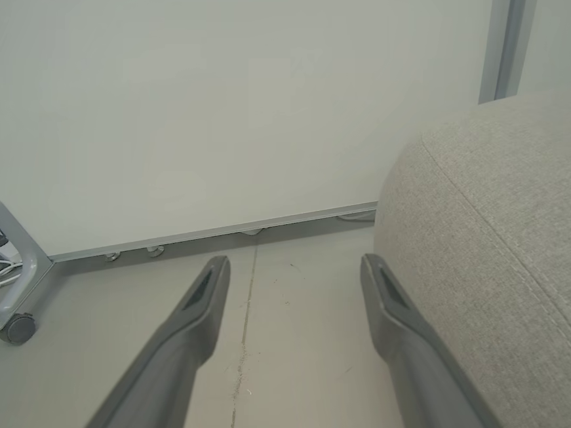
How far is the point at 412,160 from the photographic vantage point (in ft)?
0.93

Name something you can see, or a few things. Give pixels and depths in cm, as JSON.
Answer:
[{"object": "white partition panel", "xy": [198, 105], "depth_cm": 53.5}, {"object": "seat", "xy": [560, 223], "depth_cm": 15.6}, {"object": "castor", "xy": [17, 328], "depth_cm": 61.2}]

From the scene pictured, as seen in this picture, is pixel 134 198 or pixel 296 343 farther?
pixel 134 198

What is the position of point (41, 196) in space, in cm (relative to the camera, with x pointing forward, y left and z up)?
(62.1, 47.6, 3.4)

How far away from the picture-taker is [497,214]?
183 mm

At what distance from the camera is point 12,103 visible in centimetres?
51.1

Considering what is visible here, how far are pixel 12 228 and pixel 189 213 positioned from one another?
368 mm

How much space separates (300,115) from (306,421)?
46.1cm

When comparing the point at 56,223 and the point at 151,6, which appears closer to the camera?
the point at 151,6

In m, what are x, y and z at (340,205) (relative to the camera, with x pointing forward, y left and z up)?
(0.677, -0.116, 0.018)

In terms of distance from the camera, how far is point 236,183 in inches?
24.78

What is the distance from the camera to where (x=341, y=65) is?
51.0 centimetres

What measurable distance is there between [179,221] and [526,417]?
63.8 centimetres

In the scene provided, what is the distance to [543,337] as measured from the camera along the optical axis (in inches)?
5.31

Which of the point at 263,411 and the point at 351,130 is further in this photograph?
the point at 351,130

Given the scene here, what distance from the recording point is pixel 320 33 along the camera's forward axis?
1.573 feet

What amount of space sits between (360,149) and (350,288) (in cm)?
25.7

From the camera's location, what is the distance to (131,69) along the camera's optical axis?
493 millimetres
